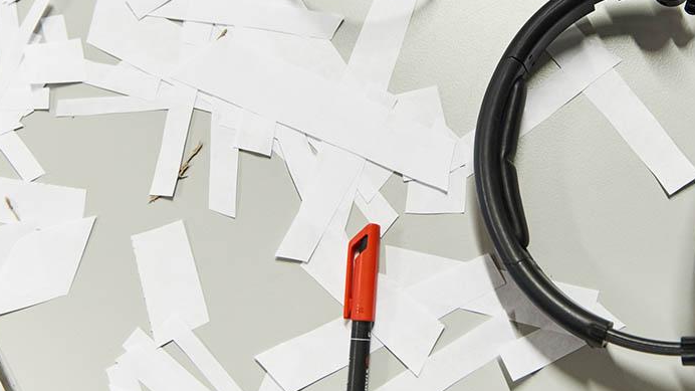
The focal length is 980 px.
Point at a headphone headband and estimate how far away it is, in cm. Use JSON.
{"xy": [507, 186], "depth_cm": 43.9}
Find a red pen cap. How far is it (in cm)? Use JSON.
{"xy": [362, 274], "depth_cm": 44.5}
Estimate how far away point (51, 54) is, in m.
0.497
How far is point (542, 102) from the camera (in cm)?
47.0
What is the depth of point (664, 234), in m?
0.451
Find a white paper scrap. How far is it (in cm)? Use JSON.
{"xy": [319, 110], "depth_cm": 47.7}
